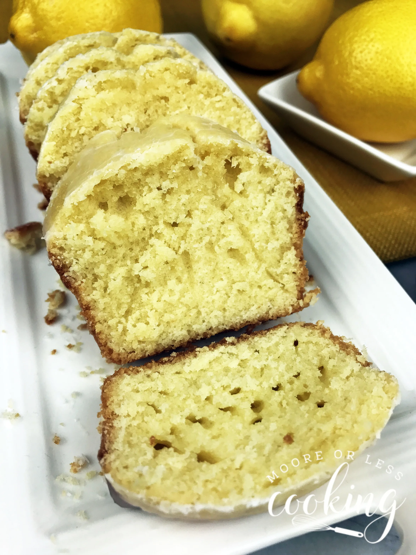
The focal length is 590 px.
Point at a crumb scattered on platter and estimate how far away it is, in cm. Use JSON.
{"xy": [26, 237], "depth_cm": 24.4}
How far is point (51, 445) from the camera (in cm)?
19.8
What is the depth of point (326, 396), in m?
0.20
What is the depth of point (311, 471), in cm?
17.8
